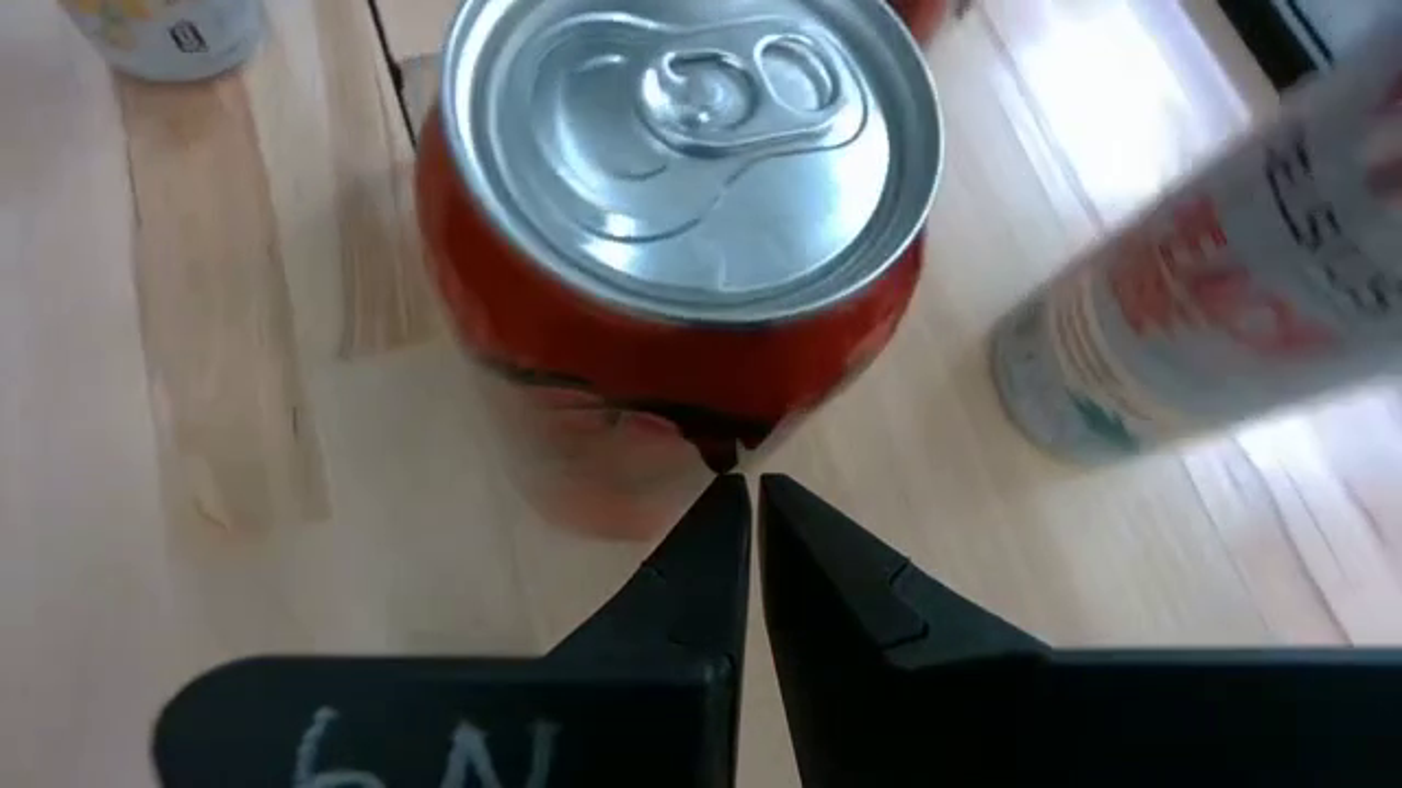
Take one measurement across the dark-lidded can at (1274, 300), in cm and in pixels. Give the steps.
Actual size ~ 4.9 cm
Edges: (1182, 184), (1339, 383)
Size in pixels = sqrt((1339 - 1182)**2 + (383 - 184)**2) = 253 px
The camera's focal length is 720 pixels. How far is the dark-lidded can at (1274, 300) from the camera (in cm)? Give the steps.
Depth = focal length * actual size / size in pixels = 720 * 4.9 / 253 = 13.9 cm
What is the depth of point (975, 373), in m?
0.213
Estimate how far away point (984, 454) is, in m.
0.205
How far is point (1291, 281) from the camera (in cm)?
12.6
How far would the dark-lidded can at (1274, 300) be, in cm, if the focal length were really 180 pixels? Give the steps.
Depth = focal length * actual size / size in pixels = 180 * 4.9 / 253 = 3.5 cm
